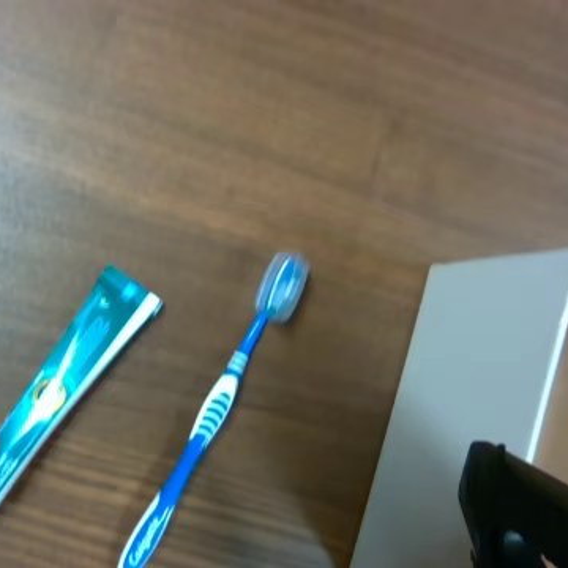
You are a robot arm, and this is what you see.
Operator: How far away from the viewer does the toothpaste at (120, 306) sit?
1. 6.1 cm
2. 3.0 cm
3. 12.6 cm
4. 25.7 cm
Robot: 4
Operator: What forward advance puts the fingertips level with the toothbrush at (283, 284)?
1. 9.8 cm
2. 27.2 cm
3. 16.3 cm
4. 5.8 cm
Robot: 3
Operator: pointing line of jaws within 3.3 cm of the toothbrush at (283, 284)
1. No
2. Yes
Robot: 1
Operator: Is the toothpaste at (120, 306) positioned to the left or right of the gripper in this frame?
1. right
2. left
Robot: 2
